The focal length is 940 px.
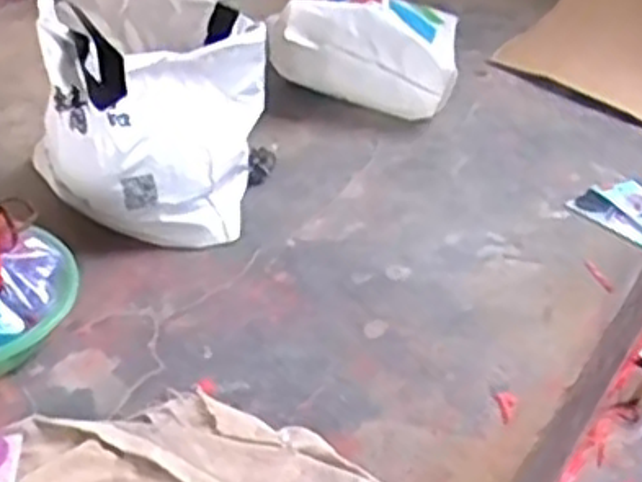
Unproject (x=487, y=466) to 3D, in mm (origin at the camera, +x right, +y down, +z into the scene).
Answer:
(160, 217, 888)

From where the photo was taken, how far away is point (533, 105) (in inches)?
60.50

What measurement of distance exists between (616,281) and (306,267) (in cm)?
38.2

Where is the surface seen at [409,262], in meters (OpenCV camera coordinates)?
(0.111, 0.027, 1.162)

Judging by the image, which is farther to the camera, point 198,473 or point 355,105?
point 355,105

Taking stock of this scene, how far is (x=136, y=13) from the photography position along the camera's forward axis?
1240 millimetres

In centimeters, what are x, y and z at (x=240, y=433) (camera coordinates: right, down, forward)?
(-7.6, 18.5, 90.6)

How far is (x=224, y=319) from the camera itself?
3.412 feet

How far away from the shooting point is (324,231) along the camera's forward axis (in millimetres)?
1189

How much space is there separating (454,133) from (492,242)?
27.9 cm

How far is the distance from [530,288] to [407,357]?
0.209 meters

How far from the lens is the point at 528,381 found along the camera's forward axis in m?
0.977

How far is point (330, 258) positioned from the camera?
1.143 metres

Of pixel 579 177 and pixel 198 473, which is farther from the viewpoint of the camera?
pixel 579 177

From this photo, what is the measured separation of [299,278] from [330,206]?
0.504ft

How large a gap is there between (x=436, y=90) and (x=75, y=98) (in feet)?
1.836

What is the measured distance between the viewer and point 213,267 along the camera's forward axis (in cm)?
112.4

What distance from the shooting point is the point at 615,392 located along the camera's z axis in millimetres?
1246

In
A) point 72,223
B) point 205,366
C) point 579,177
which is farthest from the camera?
point 579,177

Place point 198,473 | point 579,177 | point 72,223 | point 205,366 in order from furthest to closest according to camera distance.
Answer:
point 579,177 → point 72,223 → point 205,366 → point 198,473

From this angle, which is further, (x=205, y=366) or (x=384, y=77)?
(x=384, y=77)

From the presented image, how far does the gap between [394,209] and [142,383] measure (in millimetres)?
433

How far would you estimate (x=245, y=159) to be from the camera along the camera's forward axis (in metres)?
1.236
